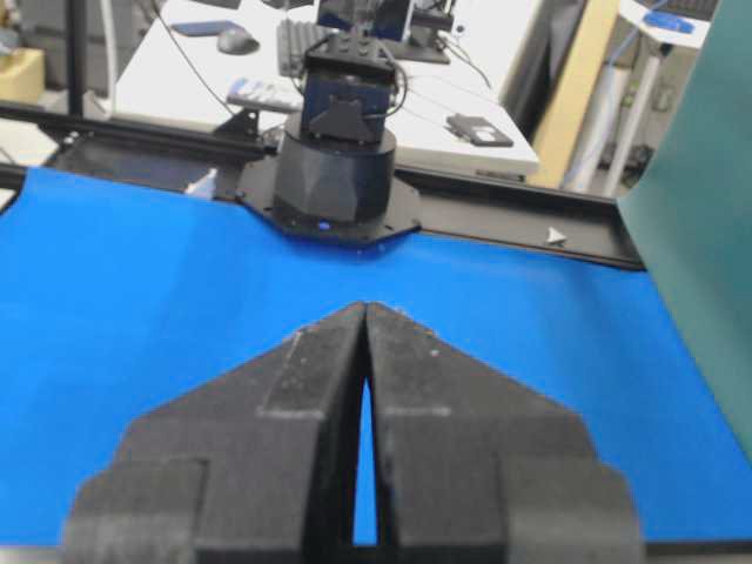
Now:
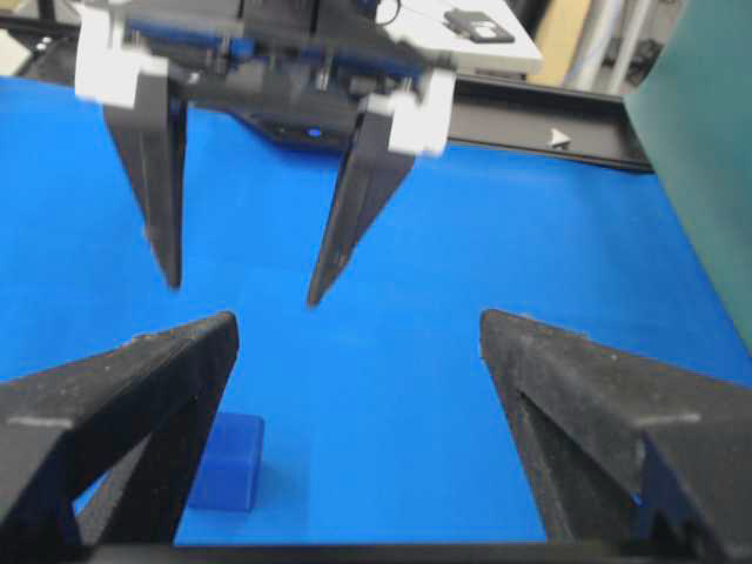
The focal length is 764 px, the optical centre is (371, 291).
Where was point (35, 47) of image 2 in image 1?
[63, 141]
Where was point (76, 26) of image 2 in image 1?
[102, 122]
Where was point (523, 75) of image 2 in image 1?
[521, 177]
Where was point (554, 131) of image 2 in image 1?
[550, 229]
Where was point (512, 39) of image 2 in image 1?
[511, 143]
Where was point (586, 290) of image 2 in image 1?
[581, 381]
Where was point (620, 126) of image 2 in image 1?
[615, 226]
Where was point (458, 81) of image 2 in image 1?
[459, 181]
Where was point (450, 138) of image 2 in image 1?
[450, 233]
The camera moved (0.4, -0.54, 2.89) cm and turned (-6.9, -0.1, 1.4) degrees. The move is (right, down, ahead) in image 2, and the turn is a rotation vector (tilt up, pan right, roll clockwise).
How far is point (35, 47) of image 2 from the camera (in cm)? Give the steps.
Same point in image 1: (63, 141)
Lens distortion: small
Corrected for the turn = (63, 141) rotated by (6.9, 0.1, -1.4) degrees = (50, 51)
Disparity in x = 50 - 35 = 15 px
Pixels from centre = 50 - 371 = -321 px
Depth = (focal length * move right - pixels from centre * move ahead) / disparity = (764 * 0.4 - (-321) * 2.89) / 15 = (305.6 - (-927.69)) / 15 = 1233.29 / 15 = 82.2 cm
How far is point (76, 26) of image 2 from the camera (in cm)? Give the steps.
Same point in image 1: (102, 122)
Lens distortion: small
Corrected for the turn = (102, 122) rotated by (6.9, 0.1, -1.4) degrees = (89, 29)
Disparity in x = 89 - 76 = 13 px
Pixels from centre = 89 - 371 = -282 px
Depth = (focal length * move right - pixels from centre * move ahead) / disparity = (764 * 0.4 - (-282) * 2.89) / 13 = (305.6 - (-814.98)) / 13 = 1120.58 / 13 = 86.2 cm
